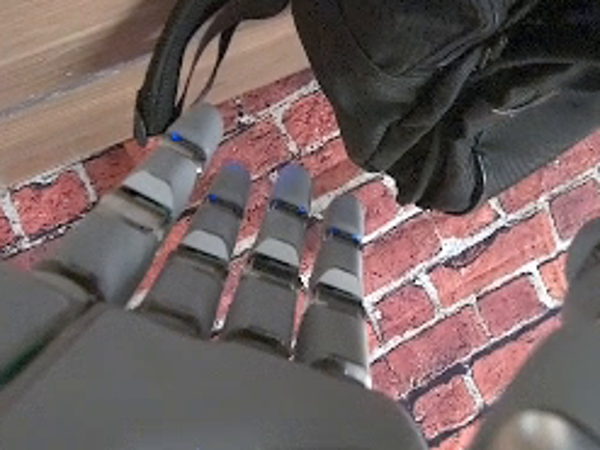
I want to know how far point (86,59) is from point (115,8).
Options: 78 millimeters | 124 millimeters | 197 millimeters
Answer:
78 millimeters
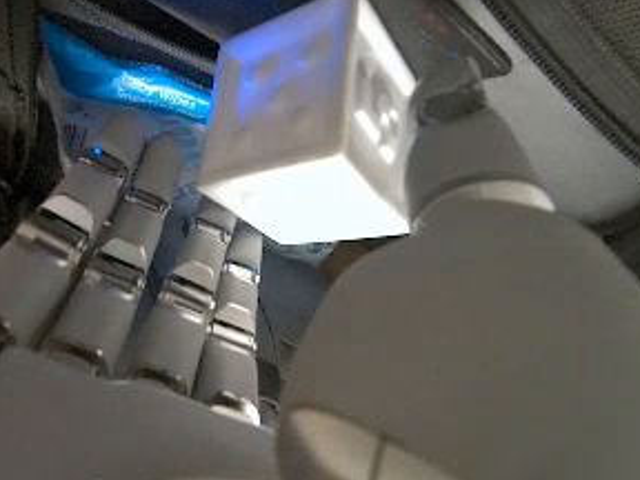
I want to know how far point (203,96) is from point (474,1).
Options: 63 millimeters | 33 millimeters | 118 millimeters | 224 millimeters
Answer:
118 millimeters
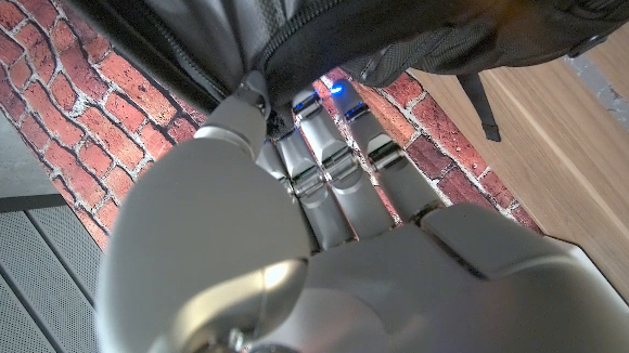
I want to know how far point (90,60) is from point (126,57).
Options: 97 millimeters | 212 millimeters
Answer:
97 millimeters
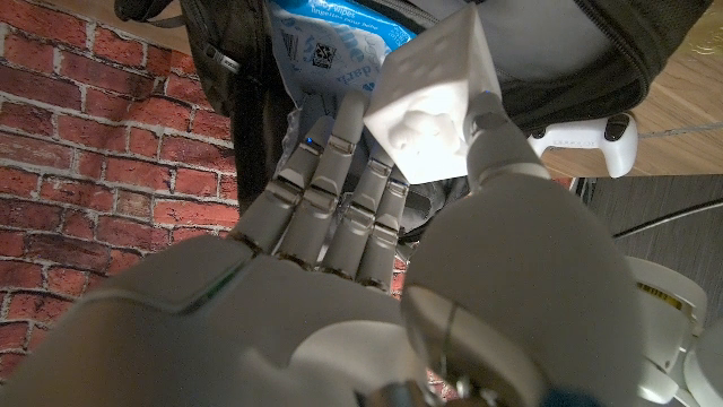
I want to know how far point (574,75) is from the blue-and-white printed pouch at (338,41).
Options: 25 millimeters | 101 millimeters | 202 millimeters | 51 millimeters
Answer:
202 millimeters
